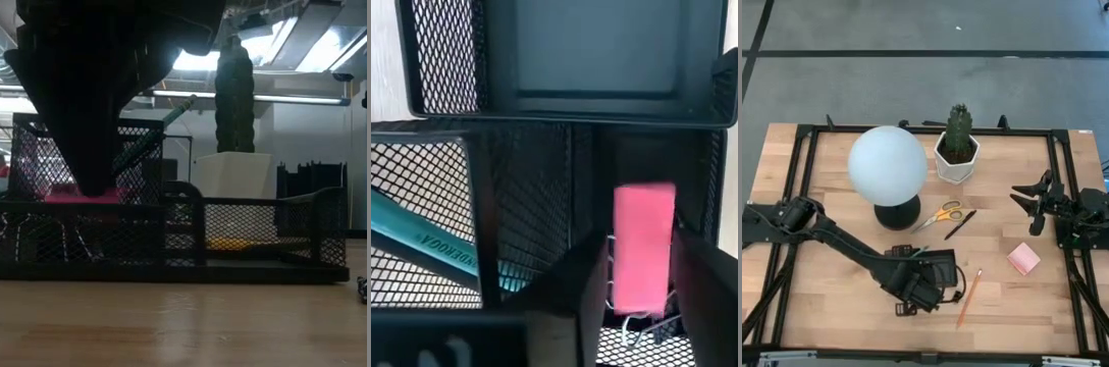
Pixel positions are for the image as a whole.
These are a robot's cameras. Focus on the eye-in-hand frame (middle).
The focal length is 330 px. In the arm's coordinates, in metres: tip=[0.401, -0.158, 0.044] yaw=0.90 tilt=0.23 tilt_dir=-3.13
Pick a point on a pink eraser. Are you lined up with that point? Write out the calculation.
Pink eraser: at (643, 240)
Going straight down, the gripper lands at: (630, 243)
Offset right in the image ~ 0.005 m
Offset up in the image ~ 0.004 m
Image right, in the arm's axes = (cos(yaw), sin(yaw)) = (cos(0.90), sin(0.90)) = (0.622, 0.783)
Image up, in the arm's axes = (-sin(yaw), cos(yaw)) = (-0.783, 0.622)
Move = offset right * image right + offset up * image up = 0.005 * (0.622, 0.783) + 0.004 * (-0.783, 0.622) = (0.000, 0.006) m
Goal = tip + move = (0.401, -0.158) + (0.000, 0.006) = (0.401, -0.152) m
Length of the move = sqrt(0.000**2 + 0.006**2) = 0.006 m
Lined up (within 0.02 m)? 0.006 < 0.02, so yes
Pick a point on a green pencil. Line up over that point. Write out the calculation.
Green pencil: at (373, 220)
Going straight down, the gripper lands at: (630, 243)
Offset right in the image ~ -0.053 m
Offset up in the image ~ 0.018 m
Image right, in the arm's axes = (cos(yaw), sin(yaw)) = (cos(0.90), sin(0.90)) = (0.622, 0.783)
Image up, in the arm's axes = (-sin(yaw), cos(yaw)) = (-0.783, 0.622)
Move = offset right * image right + offset up * image up = -0.053 * (0.622, 0.783) + 0.018 * (-0.783, 0.622) = (-0.047, -0.030) m
Goal = tip + move = (0.401, -0.158) + (-0.047, -0.030) = (0.354, -0.188) m
Length of the move = sqrt((-0.047)**2 + (-0.030)**2) = 0.056 m
Lined up already (within 0.02 m)? 0.056 >= 0.02, so no
